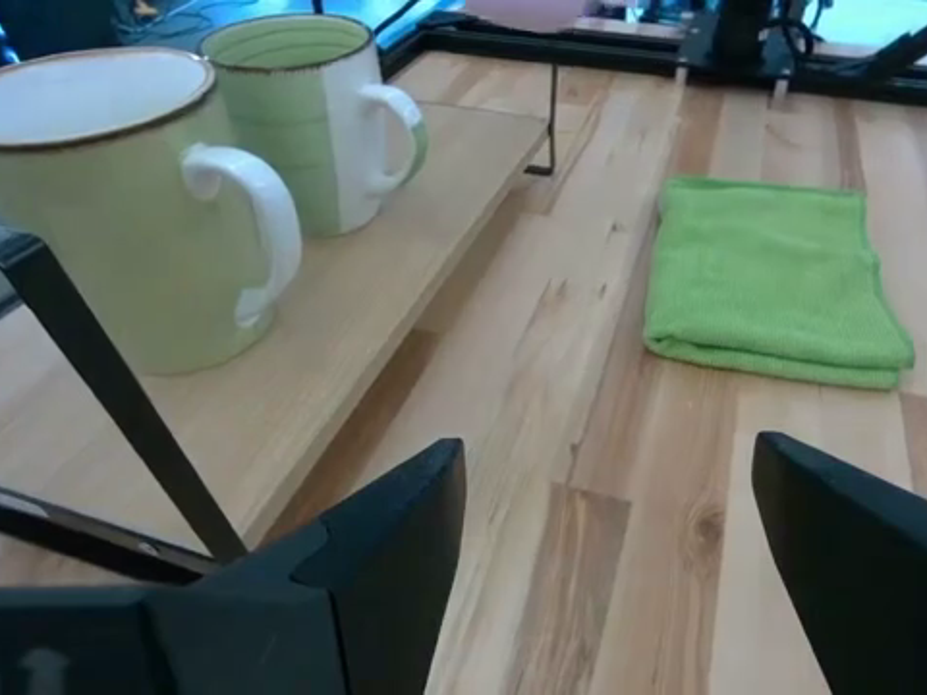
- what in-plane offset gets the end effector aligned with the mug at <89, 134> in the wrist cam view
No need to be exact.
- 17 centimetres to the left, 5 centimetres up
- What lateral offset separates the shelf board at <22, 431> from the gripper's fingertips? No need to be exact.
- 24 centimetres to the left
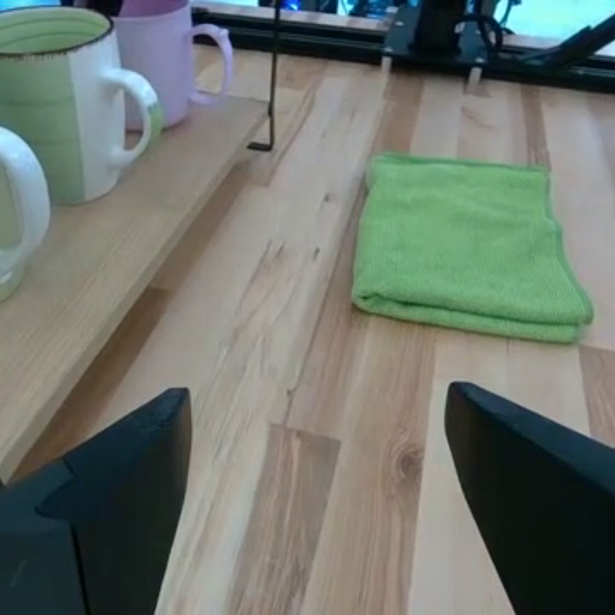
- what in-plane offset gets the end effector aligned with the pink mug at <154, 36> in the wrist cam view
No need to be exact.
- 9 centimetres to the left, 11 centimetres up
